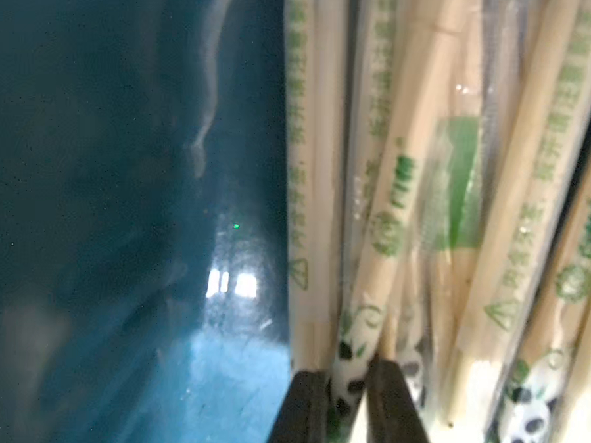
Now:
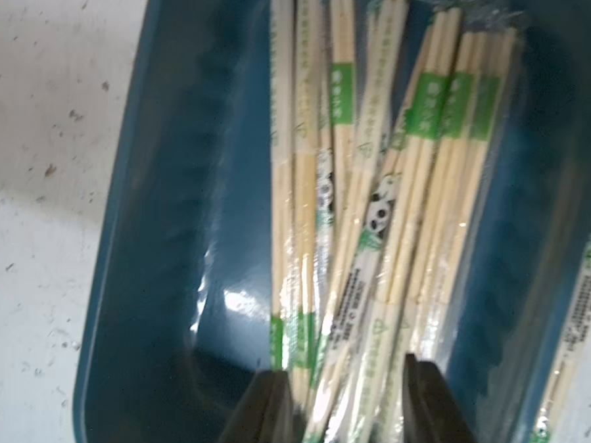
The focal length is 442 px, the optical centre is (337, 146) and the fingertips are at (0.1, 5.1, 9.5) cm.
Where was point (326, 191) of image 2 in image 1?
[412, 372]
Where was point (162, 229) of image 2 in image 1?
out of view
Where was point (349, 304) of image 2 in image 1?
out of view
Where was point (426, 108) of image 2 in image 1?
out of view
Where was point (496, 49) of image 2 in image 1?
out of view
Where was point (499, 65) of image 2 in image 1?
out of view
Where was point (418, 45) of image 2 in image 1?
out of view
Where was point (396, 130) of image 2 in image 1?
[571, 259]
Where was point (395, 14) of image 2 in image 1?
out of view
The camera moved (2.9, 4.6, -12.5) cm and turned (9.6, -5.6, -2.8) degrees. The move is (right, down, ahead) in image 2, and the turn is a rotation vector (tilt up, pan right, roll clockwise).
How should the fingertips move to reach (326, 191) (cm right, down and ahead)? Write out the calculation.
Match in image 1: (412, 372)
Lens distortion: small
Without the rotation = (412, 372) rotated by (-9.6, 5.6, 2.8) degrees = (454, 487)
Parallax in y = 487 - 191 = 296 px
Pixels from centre = 487 - 146 = 341 px
Depth = (focal length * move down - pixels from centre * move ahead) / parallax = (442 * 4.6 - 341 * (-12.5)) / 296 = (2033.2 - (-4262.5)) / 296 = 6295.7 / 296 = 21.3 cm
Right of the camera ≈ -0.5 cm
Down from the camera ≈ 2.0 cm
Offset = (right, down, depth) - fingertips = (-0.5, 2.0, 21.3) - (0.1, 5.1, 9.5) = (-0.6, -3.1, 11.8) cm
Is that point where the fingertips would close? no
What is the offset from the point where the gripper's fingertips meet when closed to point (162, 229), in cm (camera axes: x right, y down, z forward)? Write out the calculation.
Match in image 1: out of view, so can't triangulate
Depth by eye ≈ 20.7 cm
Right of the camera ≈ -8.2 cm
Down from the camera ≈ 3.6 cm
Offset = (right, down, depth) - fingertips = (-8.2, 3.6, 20.7) - (0.1, 5.1, 9.5) = (-8.3, -1.5, 11.2) cm
Is that point where the fingertips would close? no
